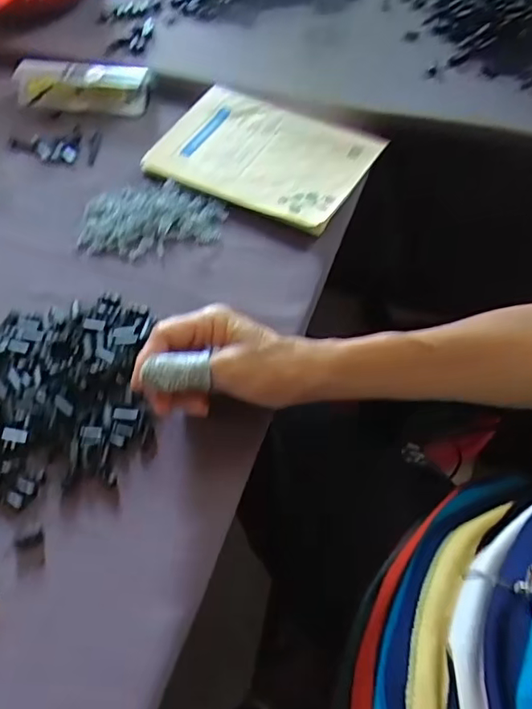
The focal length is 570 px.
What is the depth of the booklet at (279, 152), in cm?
55.2
